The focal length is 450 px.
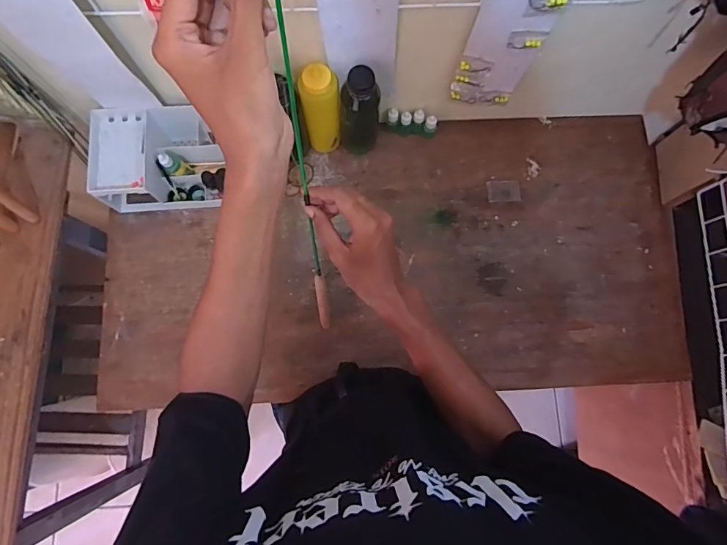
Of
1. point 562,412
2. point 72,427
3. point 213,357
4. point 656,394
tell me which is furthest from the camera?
point 562,412

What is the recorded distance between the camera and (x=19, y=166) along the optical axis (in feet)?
2.329

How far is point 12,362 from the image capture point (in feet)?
2.142

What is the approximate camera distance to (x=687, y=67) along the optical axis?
0.809 m

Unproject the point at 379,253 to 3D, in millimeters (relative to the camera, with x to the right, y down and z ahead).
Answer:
(17, -19, 450)

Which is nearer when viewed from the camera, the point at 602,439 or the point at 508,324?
the point at 508,324

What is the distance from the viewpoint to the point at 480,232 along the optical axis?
80.1cm

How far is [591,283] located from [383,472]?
0.590m

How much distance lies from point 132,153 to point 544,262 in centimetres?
72.3

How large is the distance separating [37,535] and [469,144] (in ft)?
3.213

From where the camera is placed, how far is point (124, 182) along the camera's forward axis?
28.58 inches

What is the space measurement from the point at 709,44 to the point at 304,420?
34.81 inches

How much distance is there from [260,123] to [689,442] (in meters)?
0.959

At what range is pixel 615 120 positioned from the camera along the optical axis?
0.843 m

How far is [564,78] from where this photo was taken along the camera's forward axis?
2.554 ft

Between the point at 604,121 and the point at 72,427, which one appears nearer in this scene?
the point at 604,121

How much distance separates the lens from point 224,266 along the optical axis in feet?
1.092

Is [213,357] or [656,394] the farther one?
[656,394]

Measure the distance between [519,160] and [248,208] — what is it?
0.661 metres

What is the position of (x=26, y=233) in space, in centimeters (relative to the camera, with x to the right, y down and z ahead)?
(-52.2, -6.1, 69.4)

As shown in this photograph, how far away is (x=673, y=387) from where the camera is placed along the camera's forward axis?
34.51 inches

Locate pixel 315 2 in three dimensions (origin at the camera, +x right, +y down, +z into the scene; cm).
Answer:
(-5.8, -32.6, 54.2)

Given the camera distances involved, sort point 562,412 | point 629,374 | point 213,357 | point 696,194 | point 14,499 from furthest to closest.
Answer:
point 562,412
point 696,194
point 629,374
point 14,499
point 213,357
